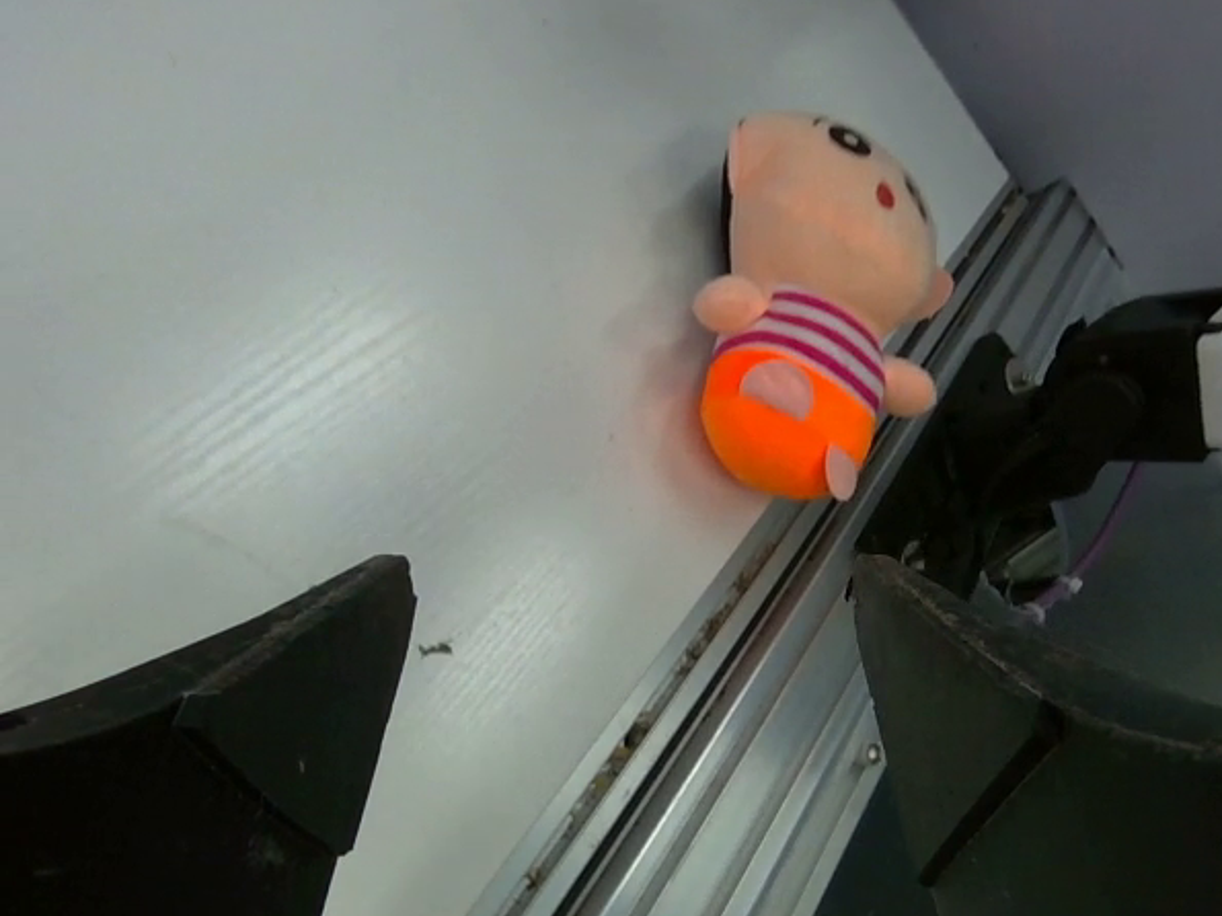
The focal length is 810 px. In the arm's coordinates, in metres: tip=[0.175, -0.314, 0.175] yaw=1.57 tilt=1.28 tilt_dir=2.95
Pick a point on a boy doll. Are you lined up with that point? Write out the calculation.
Boy doll: at (806, 309)
Where the gripper would land, going straight down: (403, 659)
Error right in the picture ≈ 0.134 m
Error up in the picture ≈ 0.144 m
Picture right, in the arm's axes = (cos(yaw), sin(yaw)) = (cos(1.57), sin(1.57)) = (0.001, 1.000)
Picture up, in the arm's axes = (-sin(yaw), cos(yaw)) = (-1.000, 0.001)
Move = error right · picture right + error up · picture up = 0.134 · (0.001, 1.000) + 0.144 · (-1.000, 0.001) = (-0.144, 0.134) m
Target = tip + move = (0.175, -0.314) + (-0.144, 0.134) = (0.031, -0.180) m
Distance to move = √((-0.144)² + 0.134²) = 0.197 m
Lined up (within 0.02 m)? 0.197 ≥ 0.02, so no
